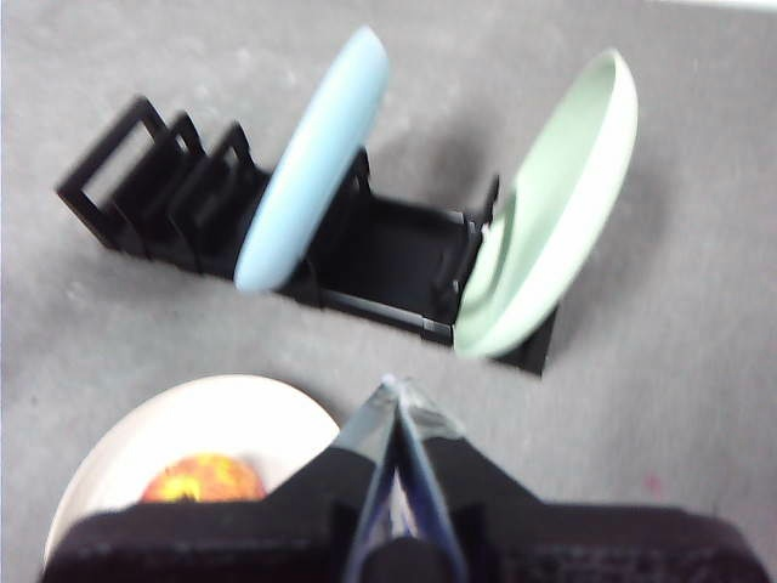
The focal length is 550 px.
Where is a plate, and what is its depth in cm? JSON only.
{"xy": [183, 424], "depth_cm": 39.2}
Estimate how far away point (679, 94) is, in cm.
52.4
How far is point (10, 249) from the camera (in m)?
0.51
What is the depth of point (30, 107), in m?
0.63
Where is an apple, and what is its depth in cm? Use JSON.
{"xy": [203, 479], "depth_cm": 31.1}
